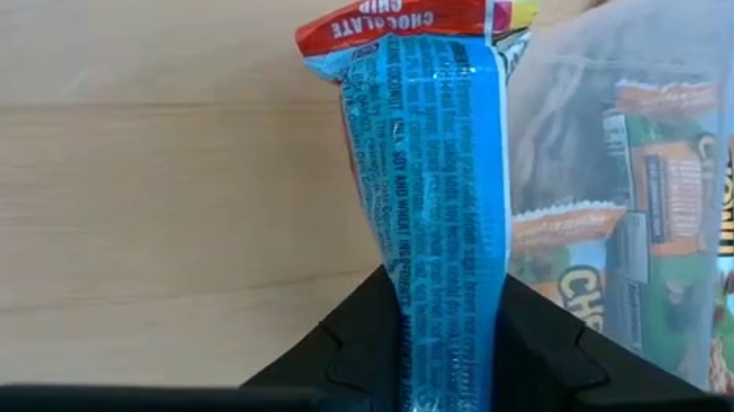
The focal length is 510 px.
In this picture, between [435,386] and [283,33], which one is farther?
[283,33]

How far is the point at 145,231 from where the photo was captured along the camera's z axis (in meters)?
0.127

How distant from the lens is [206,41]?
123mm

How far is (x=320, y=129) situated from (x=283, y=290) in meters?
0.046

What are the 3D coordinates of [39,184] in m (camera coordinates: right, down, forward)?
(-0.076, -0.005, 0.117)

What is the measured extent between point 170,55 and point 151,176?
0.030 meters

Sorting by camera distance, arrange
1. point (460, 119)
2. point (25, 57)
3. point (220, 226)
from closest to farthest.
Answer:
point (460, 119)
point (25, 57)
point (220, 226)

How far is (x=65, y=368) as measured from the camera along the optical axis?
12.8 cm

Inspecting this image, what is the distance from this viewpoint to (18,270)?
0.119 metres

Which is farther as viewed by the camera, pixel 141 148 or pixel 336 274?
pixel 336 274

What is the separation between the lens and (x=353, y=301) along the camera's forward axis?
0.084 metres

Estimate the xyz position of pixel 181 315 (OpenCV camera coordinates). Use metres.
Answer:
(-0.049, 0.029, 0.135)

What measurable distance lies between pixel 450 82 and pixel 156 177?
8.1cm

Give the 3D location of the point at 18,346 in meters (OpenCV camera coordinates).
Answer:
(-0.085, 0.034, 0.123)

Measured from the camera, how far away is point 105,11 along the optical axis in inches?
4.49

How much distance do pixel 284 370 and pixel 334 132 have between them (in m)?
0.085

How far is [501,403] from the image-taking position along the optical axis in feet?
0.246

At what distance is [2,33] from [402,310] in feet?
0.341

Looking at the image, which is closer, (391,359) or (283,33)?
(391,359)

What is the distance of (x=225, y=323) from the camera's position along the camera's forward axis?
13.9cm

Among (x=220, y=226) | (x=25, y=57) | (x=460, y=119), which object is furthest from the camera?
(x=220, y=226)

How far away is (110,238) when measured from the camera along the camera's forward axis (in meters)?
0.125

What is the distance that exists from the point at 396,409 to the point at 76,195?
0.090 metres
